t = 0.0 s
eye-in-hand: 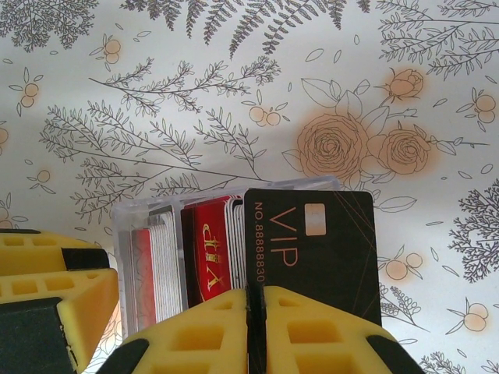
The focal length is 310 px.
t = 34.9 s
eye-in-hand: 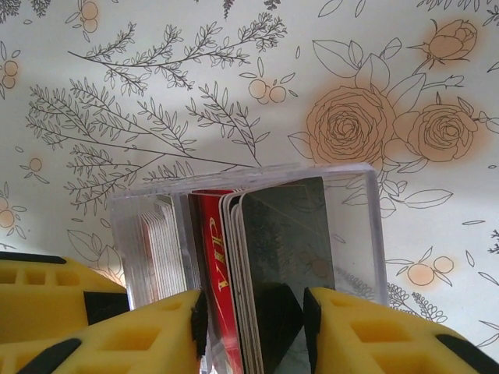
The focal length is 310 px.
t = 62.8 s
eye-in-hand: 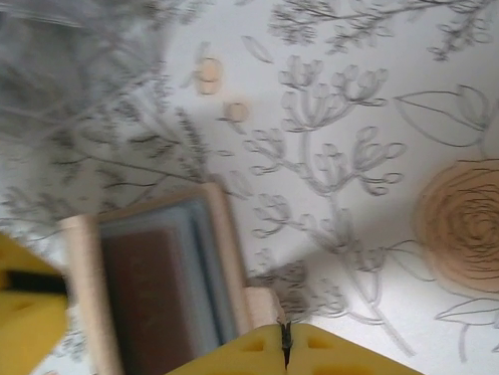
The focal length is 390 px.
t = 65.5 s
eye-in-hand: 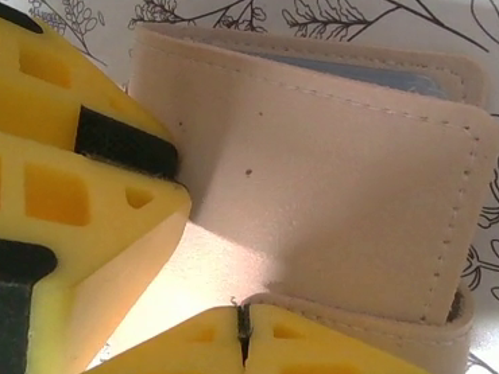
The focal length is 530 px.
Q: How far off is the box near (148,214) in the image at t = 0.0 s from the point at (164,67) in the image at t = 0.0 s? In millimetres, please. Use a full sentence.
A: The point at (164,67) in the image at t = 0.0 s and the box near (148,214) in the image at t = 0.0 s are 98 mm apart.
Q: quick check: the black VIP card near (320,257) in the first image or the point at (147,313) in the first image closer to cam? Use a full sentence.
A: Comparing the black VIP card near (320,257) in the first image with the point at (147,313) in the first image, the nearer to the camera is the black VIP card near (320,257) in the first image.
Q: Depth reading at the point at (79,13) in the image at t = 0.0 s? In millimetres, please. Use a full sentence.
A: The point at (79,13) in the image at t = 0.0 s sits 200 mm from the camera.
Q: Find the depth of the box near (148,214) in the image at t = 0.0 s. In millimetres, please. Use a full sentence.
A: The picture puts the box near (148,214) in the image at t = 0.0 s at a depth of 150 mm.
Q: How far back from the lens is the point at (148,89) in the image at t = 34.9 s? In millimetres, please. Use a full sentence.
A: The point at (148,89) in the image at t = 34.9 s sits 163 mm from the camera.
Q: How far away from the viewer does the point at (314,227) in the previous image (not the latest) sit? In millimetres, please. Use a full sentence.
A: Seen from the camera, the point at (314,227) in the previous image (not the latest) lies at a depth of 133 mm.
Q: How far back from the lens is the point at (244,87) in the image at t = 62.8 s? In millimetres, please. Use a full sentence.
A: The distance between the camera and the point at (244,87) in the image at t = 62.8 s comes out to 142 mm.
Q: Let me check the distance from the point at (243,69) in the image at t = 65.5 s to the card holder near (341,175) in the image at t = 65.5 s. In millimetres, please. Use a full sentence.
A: Measured point to point, the point at (243,69) in the image at t = 65.5 s and the card holder near (341,175) in the image at t = 65.5 s are 25 mm apart.
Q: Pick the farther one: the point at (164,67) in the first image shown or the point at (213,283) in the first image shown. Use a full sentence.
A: Ranking the point at (164,67) in the first image shown and the point at (213,283) in the first image shown by depth, the farther comes out as the point at (164,67) in the first image shown.
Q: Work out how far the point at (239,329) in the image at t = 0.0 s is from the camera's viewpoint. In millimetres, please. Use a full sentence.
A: The point at (239,329) in the image at t = 0.0 s is at a depth of 66 mm.
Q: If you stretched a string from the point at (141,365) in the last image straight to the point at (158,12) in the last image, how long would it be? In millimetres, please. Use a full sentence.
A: Taking depth into account, the point at (141,365) in the last image and the point at (158,12) in the last image are 84 mm apart.
